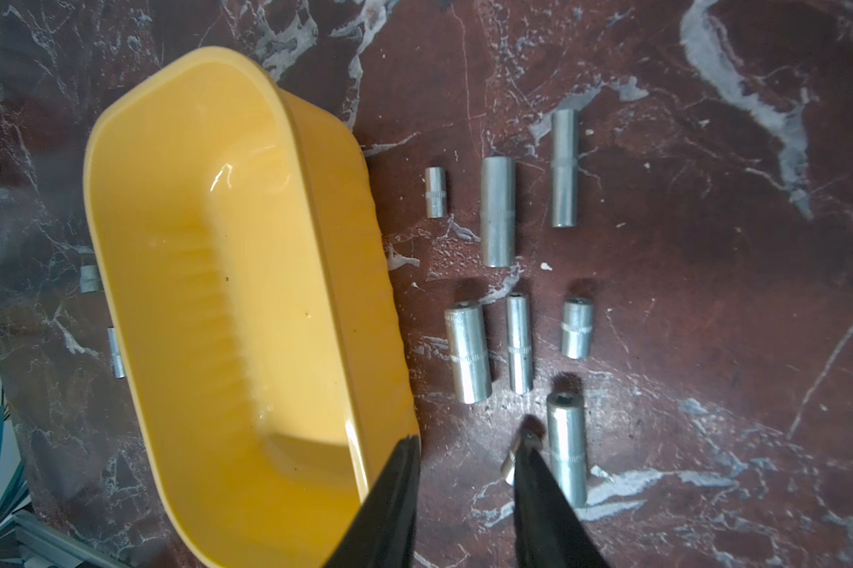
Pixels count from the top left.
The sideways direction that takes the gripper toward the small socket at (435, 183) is left.
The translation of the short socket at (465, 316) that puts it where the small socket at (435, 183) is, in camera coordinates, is 15 mm to the left, 63 mm up and 5 mm forward.
